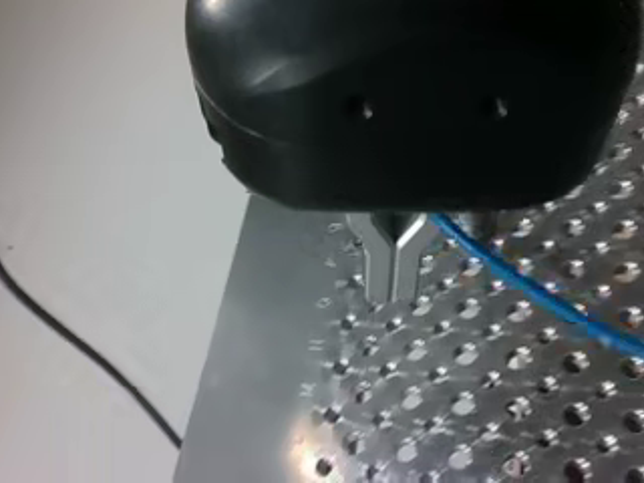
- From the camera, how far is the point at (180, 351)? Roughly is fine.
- 28 centimetres
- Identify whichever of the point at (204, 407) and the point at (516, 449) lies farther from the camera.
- The point at (204, 407)
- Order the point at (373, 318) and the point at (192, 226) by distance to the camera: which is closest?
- The point at (373, 318)
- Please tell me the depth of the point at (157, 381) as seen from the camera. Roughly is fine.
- 27 centimetres
